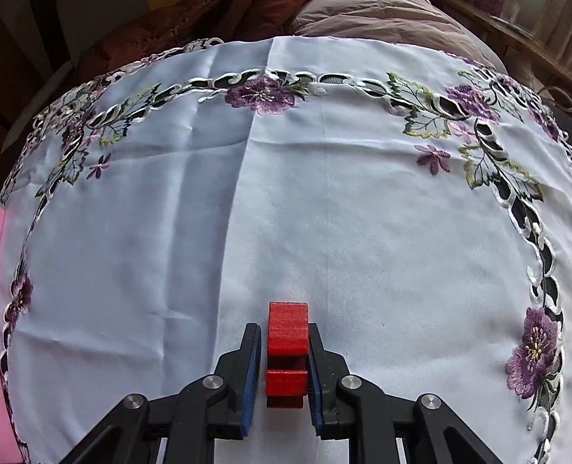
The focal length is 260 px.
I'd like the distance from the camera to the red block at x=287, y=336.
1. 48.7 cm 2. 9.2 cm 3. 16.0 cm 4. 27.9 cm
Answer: 2. 9.2 cm
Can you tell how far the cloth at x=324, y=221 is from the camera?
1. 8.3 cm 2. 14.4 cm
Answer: 2. 14.4 cm
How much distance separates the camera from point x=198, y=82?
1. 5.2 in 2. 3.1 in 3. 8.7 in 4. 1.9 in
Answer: 3. 8.7 in
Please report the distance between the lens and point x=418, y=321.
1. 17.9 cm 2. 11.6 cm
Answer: 2. 11.6 cm
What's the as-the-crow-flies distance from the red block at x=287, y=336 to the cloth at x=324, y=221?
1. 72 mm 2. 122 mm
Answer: 1. 72 mm
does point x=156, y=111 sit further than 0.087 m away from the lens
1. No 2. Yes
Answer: 2. Yes
